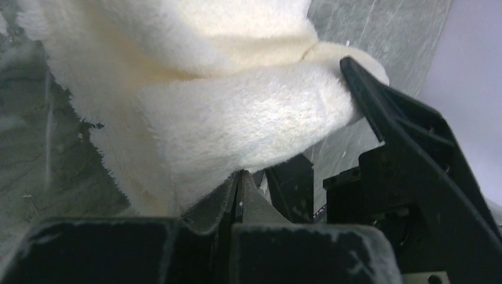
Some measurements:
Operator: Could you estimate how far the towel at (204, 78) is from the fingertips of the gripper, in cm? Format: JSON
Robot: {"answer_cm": 5.8}
